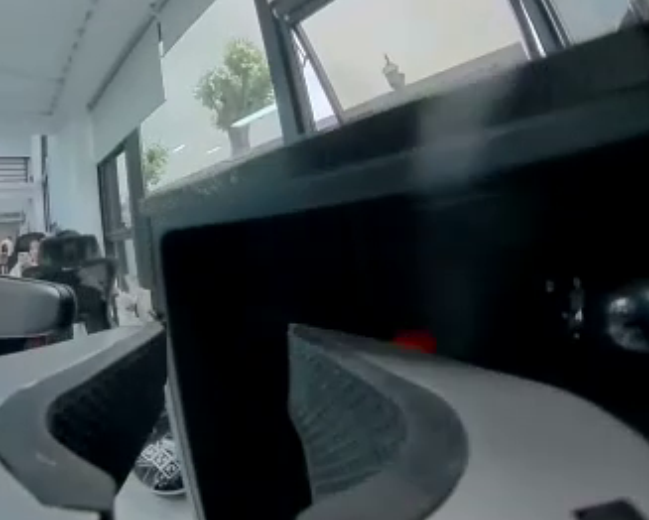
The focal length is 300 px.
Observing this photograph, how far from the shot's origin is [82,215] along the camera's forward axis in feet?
7.453

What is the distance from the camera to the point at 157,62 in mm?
1370

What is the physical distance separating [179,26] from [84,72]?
55.22 inches

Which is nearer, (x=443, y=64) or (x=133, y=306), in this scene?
(x=443, y=64)

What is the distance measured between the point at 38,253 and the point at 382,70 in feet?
5.584

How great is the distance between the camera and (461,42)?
0.793 meters

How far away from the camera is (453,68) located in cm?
83.3

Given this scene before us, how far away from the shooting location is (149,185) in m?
1.907

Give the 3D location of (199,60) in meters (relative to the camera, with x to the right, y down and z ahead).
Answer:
(-0.646, -1.111, 1.327)

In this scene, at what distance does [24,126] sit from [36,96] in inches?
20.65

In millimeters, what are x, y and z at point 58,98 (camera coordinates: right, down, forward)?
(-2874, -1699, 2096)

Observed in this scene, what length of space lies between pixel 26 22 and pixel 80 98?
1.041 meters

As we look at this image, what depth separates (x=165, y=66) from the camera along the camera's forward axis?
1.378m

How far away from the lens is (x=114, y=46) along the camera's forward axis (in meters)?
1.473

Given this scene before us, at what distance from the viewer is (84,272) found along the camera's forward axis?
118.9 centimetres

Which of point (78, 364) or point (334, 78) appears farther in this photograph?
point (334, 78)

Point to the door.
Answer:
(227,505)

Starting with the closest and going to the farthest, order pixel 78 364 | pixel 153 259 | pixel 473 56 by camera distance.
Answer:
pixel 78 364, pixel 153 259, pixel 473 56
